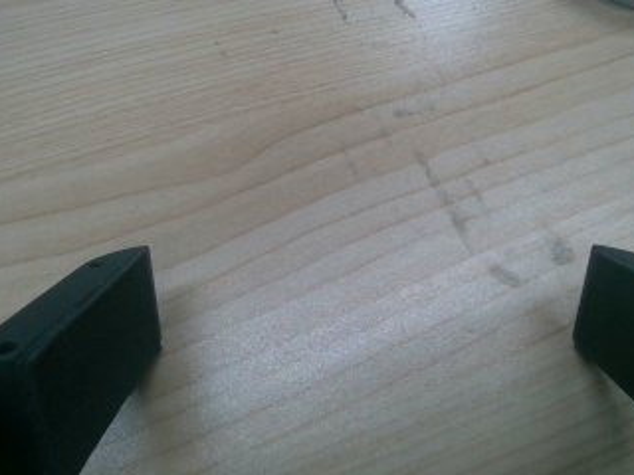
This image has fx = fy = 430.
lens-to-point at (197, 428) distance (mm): 95
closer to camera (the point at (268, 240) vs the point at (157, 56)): point at (268, 240)
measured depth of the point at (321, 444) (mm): 93
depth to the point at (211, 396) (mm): 98
